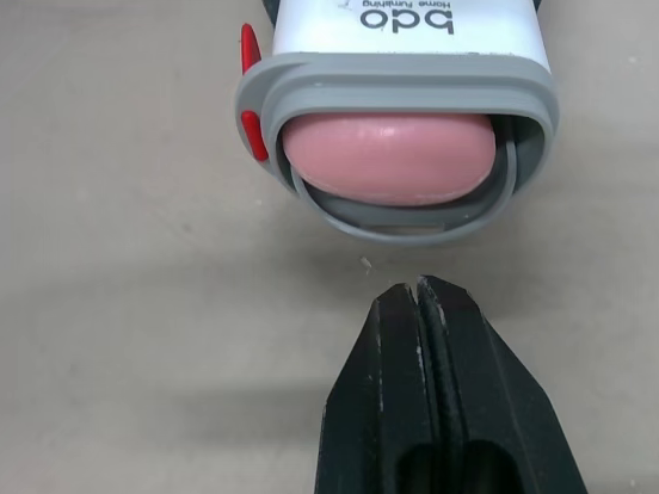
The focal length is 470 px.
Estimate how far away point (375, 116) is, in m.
0.09
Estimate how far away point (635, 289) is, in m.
0.14
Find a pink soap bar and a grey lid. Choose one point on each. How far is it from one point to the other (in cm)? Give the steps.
Pink soap bar: at (414, 160), depth ≈ 9.4 cm
Grey lid: at (510, 88), depth ≈ 9.5 cm
Offset in the image plane ≈ 2.4 cm
Depth offset = 9.5 - 9.4 = 0.1 cm
Total distance = sqrt(offset in the image plane^2 + depth offset^2) = sqrt(2.4^2 + 0.1^2) = 2.4 cm
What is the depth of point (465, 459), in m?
0.06
